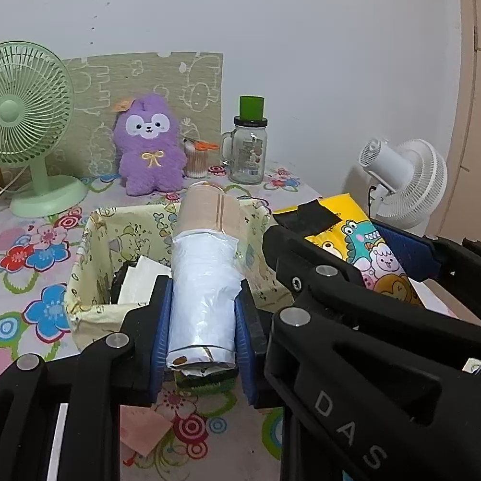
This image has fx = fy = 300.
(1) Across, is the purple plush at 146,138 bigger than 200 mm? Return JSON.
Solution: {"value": false}
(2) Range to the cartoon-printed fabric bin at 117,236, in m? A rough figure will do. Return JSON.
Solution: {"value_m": 0.33}
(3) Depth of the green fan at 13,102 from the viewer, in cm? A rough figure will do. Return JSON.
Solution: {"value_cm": 36}
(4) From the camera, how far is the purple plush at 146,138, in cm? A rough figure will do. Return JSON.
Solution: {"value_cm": 57}
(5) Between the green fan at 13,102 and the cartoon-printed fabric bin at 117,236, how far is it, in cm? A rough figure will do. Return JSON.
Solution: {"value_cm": 27}
